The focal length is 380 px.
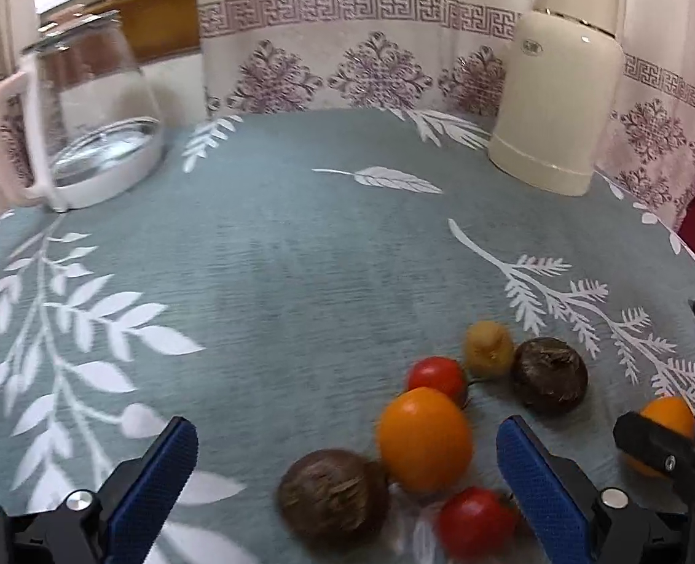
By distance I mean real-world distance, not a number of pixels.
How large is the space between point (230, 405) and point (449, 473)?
4.00 inches

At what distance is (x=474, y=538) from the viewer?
103mm

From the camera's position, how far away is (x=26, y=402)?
0.489ft

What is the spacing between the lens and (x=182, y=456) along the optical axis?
95 mm

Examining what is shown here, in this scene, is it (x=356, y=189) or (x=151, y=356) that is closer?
(x=151, y=356)

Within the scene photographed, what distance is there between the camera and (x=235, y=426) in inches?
6.10

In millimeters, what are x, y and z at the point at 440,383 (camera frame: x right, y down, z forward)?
(39, 42, 152)

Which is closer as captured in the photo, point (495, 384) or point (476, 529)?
point (476, 529)

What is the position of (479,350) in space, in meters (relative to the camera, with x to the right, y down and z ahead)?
(0.062, 0.032, 0.169)

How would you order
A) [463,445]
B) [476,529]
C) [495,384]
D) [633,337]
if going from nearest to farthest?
[476,529]
[463,445]
[495,384]
[633,337]

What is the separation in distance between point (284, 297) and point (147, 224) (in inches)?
5.79

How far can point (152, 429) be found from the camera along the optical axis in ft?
0.489

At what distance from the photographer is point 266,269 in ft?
0.756

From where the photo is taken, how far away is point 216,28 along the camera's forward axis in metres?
0.372

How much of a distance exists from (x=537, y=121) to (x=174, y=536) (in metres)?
0.413

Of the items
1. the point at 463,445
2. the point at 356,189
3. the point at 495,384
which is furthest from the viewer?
the point at 356,189

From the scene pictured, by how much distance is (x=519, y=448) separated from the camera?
91 millimetres

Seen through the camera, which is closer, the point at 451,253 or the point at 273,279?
the point at 273,279

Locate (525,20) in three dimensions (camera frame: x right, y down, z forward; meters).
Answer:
(0.171, -0.259, 0.271)

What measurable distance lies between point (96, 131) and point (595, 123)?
510 mm

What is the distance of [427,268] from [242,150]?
0.243m

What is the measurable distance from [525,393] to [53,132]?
42.9 centimetres

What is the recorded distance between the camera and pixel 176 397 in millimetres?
163
